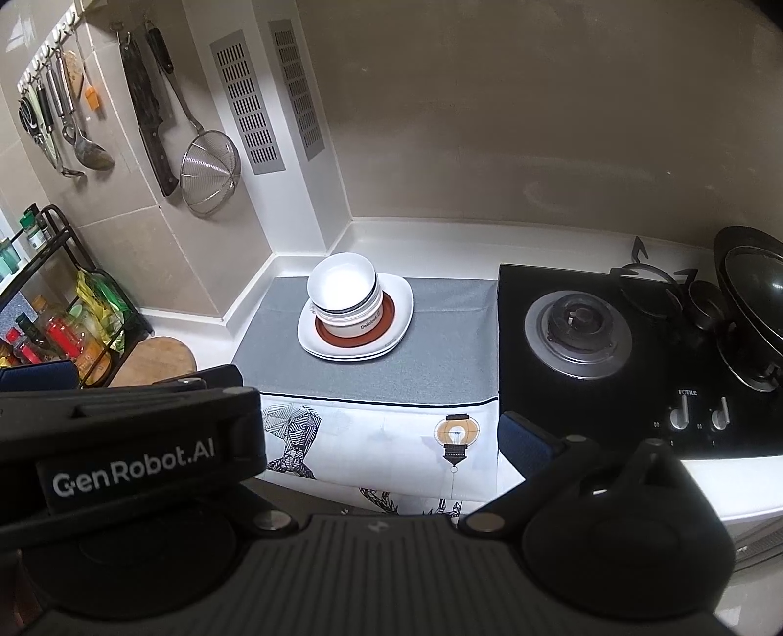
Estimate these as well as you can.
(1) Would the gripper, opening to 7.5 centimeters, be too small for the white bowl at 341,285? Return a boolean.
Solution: true
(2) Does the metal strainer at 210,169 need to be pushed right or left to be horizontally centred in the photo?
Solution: right
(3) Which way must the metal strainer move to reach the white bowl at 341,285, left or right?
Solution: right
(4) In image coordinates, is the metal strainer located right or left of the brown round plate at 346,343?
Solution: left
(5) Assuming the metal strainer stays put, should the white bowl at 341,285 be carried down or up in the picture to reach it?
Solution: up
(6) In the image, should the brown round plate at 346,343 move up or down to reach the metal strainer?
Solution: up
